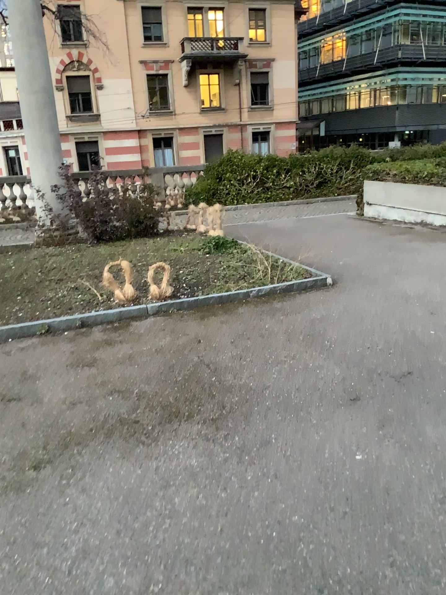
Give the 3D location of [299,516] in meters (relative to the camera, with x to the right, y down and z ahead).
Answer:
(0.31, 0.89, 1.95)

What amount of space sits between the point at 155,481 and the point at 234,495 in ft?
1.22

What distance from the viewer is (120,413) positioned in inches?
109

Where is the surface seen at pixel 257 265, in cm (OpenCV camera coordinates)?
(34, -25, 472)

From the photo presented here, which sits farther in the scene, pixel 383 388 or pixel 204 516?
pixel 383 388

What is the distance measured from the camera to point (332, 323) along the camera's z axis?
381 centimetres

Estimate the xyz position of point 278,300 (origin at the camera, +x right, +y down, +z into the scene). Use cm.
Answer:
(51, 8, 441)

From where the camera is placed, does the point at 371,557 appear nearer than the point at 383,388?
Yes

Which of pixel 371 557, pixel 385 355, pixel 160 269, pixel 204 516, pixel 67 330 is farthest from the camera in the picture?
pixel 160 269

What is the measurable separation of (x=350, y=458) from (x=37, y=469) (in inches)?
58.0

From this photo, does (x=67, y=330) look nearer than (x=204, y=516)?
No

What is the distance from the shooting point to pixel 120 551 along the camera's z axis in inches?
72.9

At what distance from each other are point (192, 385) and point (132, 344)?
85 centimetres

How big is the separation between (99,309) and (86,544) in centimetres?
263

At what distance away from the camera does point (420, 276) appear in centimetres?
472

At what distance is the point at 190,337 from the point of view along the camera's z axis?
376 cm

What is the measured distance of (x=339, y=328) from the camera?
372 cm

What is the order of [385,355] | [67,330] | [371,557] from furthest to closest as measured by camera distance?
[67,330]
[385,355]
[371,557]

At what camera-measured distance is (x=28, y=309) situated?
4.46m

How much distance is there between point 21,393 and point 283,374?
5.42 feet

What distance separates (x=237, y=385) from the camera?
2.99m

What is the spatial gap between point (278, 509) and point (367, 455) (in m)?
0.54

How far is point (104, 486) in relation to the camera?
2.20 meters
